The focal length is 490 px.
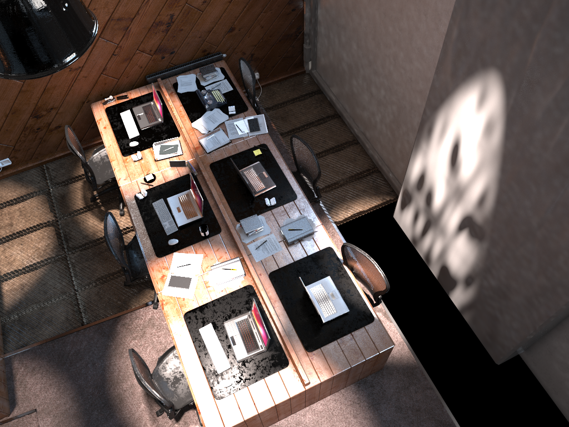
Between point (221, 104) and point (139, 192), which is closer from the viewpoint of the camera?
point (139, 192)

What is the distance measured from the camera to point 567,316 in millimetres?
3976

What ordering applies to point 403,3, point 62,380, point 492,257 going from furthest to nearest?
point 62,380 → point 403,3 → point 492,257

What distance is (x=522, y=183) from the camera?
3.44 meters

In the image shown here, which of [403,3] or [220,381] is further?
[403,3]

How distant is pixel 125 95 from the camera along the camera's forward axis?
5964 millimetres

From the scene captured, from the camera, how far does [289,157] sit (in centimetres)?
636

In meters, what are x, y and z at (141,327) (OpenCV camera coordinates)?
(-1.51, 1.20, 5.20)

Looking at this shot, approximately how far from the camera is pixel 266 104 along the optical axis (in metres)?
6.90

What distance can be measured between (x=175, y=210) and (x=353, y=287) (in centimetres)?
195

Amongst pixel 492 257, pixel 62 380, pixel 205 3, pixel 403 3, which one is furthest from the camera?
pixel 205 3

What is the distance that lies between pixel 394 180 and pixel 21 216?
457 cm

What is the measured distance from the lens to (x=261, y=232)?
4.92 meters

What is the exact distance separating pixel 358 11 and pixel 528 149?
2816 millimetres

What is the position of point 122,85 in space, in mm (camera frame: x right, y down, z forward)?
(-2003, -1577, 6093)

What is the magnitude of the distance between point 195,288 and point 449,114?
270 centimetres

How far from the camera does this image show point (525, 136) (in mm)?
3239

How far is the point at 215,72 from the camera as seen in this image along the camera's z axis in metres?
6.06

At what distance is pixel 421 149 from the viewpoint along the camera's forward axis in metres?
4.53

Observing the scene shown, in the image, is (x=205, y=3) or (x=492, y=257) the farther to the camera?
(x=205, y=3)

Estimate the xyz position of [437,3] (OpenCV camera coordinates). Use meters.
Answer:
(1.26, -1.73, 4.06)

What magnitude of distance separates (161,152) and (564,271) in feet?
13.3

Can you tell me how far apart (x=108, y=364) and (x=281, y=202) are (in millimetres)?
2411
